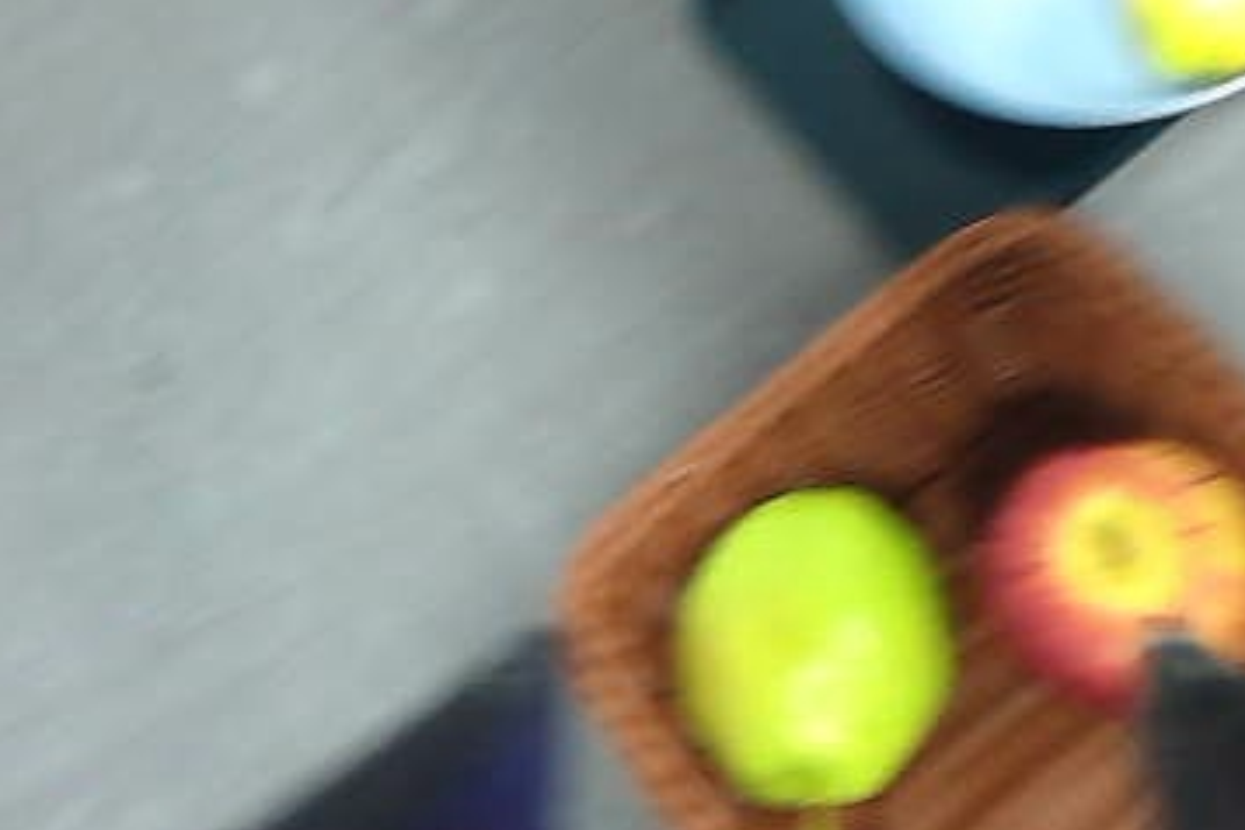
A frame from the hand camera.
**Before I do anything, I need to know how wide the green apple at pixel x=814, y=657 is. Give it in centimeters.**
About 7.7 cm, judging by the image.

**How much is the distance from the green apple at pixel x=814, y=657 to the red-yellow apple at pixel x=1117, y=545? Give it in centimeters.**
Close to 8.3 cm.

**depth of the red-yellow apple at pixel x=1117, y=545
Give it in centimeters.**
It's about 40.1 cm away.

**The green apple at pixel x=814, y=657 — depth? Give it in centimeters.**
The depth is 41.1 cm.

